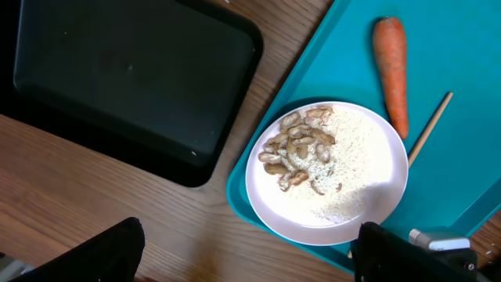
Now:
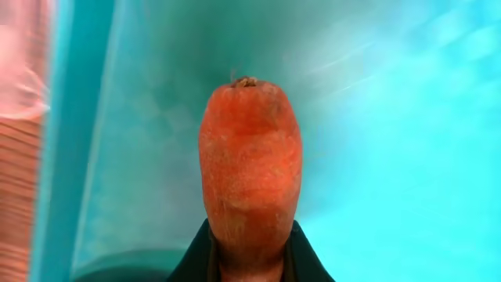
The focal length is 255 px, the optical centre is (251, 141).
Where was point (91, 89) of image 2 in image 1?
out of view
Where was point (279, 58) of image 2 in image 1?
out of view
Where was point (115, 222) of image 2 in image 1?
[327, 70]
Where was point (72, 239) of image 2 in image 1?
[299, 76]
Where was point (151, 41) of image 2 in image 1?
out of view
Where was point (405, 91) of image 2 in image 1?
out of view
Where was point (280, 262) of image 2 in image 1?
on the gripper
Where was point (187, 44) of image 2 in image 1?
out of view
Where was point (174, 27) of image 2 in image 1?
out of view
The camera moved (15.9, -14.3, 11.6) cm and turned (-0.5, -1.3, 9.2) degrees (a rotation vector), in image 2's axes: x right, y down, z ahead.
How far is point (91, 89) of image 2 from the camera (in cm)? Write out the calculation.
Same point in image 1: out of view, so can't triangulate
Depth by eye ≈ 12.7 cm
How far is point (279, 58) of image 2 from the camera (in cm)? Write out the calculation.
Same point in image 1: out of view, so can't triangulate
Depth by eye ≈ 12.3 cm
